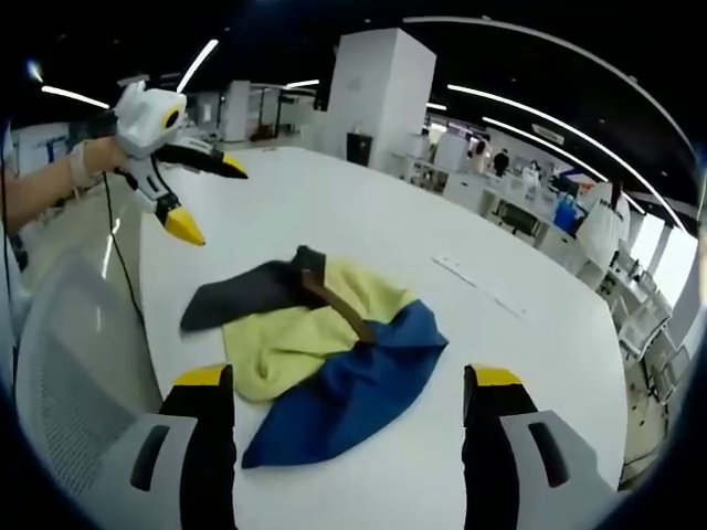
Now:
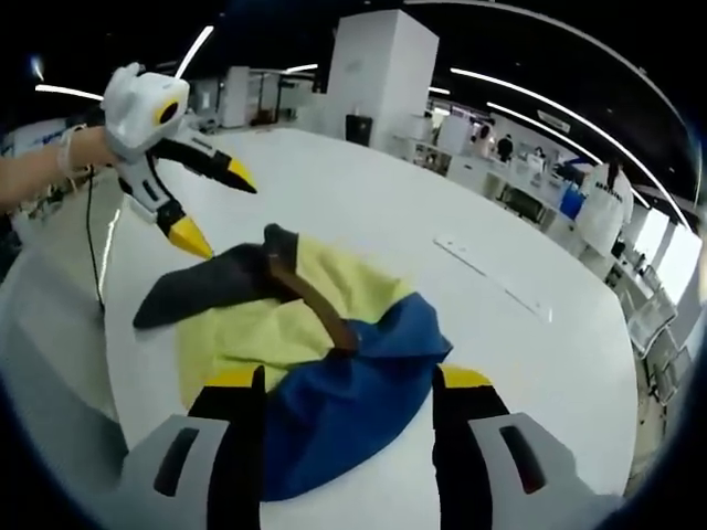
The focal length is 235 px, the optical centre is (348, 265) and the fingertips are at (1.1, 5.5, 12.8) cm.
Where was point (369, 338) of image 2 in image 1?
[384, 333]
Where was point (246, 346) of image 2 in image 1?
[287, 342]
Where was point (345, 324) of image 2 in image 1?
[366, 323]
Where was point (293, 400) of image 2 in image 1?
[332, 380]
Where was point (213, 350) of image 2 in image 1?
[260, 346]
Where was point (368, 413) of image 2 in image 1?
[386, 389]
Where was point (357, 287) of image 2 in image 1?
[372, 295]
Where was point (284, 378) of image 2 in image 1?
[323, 364]
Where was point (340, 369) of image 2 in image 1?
[364, 356]
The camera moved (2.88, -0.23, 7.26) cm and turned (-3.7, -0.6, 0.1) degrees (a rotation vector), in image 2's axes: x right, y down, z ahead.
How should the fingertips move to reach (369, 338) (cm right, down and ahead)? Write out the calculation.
Match in image 1: (384, 333)
Lens distortion: small
Corrected for the turn = (384, 333) rotated by (3.7, 0.6, -0.1) degrees = (386, 317)
Disparity in y = 317 - 338 = -21 px
Pixels from centre = 317 - 265 = 52 px
Depth = (focal length * move down - pixels from centre * move ahead) / disparity = (235 * (-0.23) - 52 * 7.26) / (-21) = (-54.05 - 377.52) / (-21) = -431.57 / (-21) = 20.6 cm
Right of the camera ~ 1.9 cm
Down from the camera ~ 6.6 cm
From the fingertips = (right, down, depth) - fingertips = (1.9, 6.6, 20.6) - (1.1, 5.5, 12.8) = (0.8, 1.1, 7.8) cm
Is that point where the fingertips would close? no
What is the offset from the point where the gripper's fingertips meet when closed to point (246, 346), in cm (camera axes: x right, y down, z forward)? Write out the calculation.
Match in image 1: (287, 342)
Lens distortion: too large to triangulate
Depth ~ 19.1 cm
Right of the camera ~ -9.3 cm
Down from the camera ~ 7.4 cm
From the fingertips = (right, down, depth) - fingertips = (-9.3, 7.4, 19.1) - (1.1, 5.5, 12.8) = (-10.4, 1.9, 6.3) cm
Is that point where the fingertips would close? no
